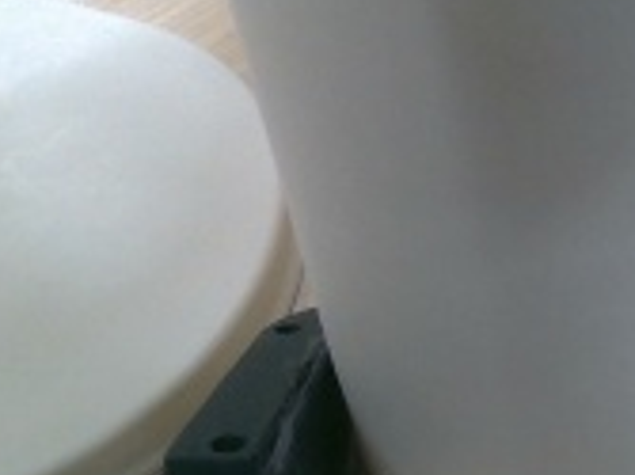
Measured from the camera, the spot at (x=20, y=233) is 14 cm away.
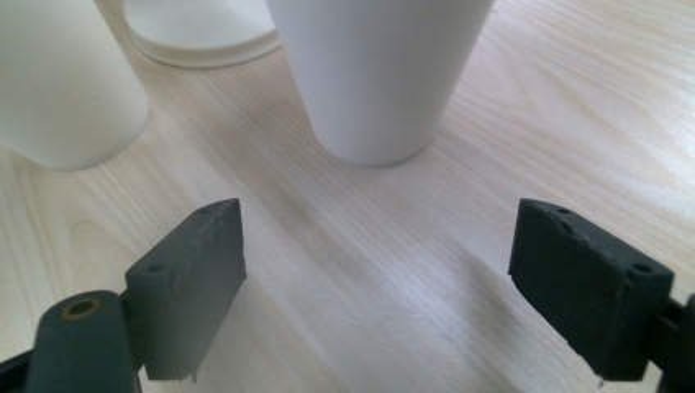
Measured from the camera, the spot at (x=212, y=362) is 11 cm away.
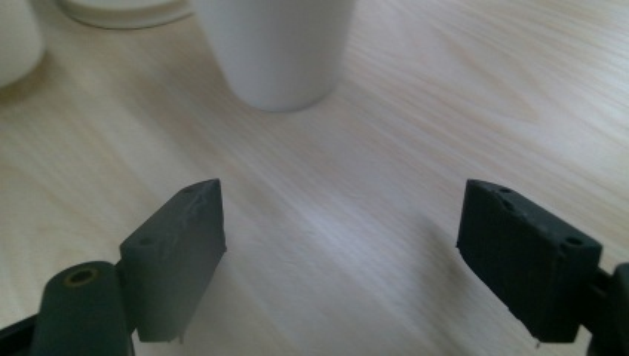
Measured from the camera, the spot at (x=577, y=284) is 6 cm away.
